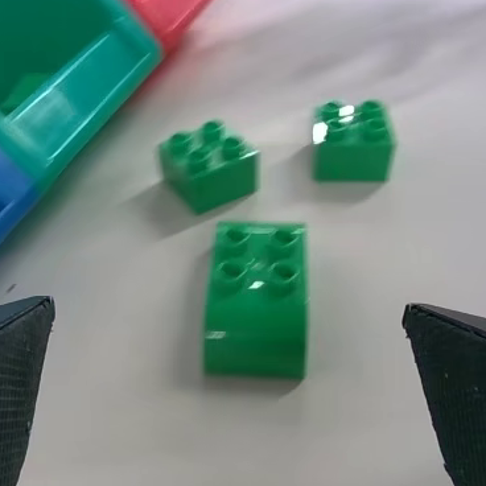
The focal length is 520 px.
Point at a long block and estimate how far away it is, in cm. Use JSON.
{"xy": [256, 299], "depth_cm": 15.5}
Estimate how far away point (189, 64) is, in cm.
32.2
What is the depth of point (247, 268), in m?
0.16
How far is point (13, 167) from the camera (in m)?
0.18
